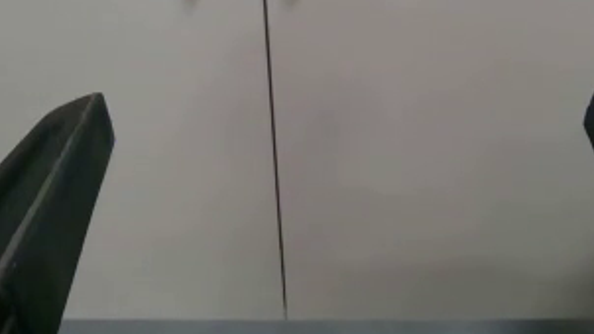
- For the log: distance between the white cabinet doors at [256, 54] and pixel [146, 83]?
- 94 millimeters
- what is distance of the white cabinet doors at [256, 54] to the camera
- 498 millimeters
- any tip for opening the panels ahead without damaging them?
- Pull gently, avoid scraping the surface
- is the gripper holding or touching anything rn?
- Nothing that I can see
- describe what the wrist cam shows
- Two pale, flat panels that look like cabinet doors meet at a thin dark vertical gap, with a dark gripper finger on the left, a bit of another at the right edge, and a grey strip along the bottom.
